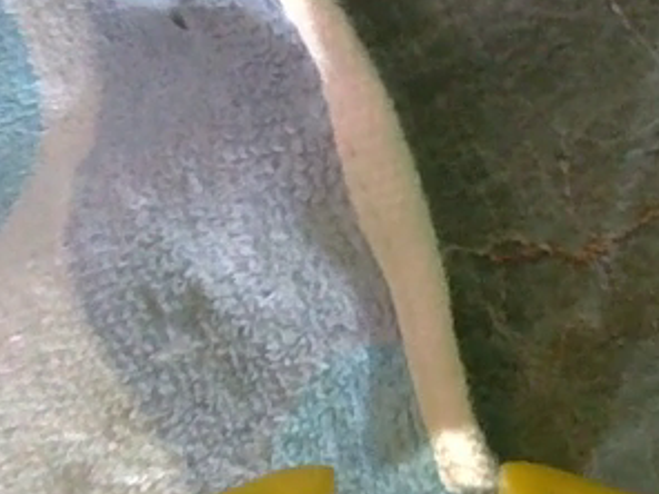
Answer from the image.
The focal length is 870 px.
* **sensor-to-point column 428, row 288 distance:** 3.7 inches
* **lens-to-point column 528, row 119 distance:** 3.6 inches
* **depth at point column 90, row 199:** 4.1 inches
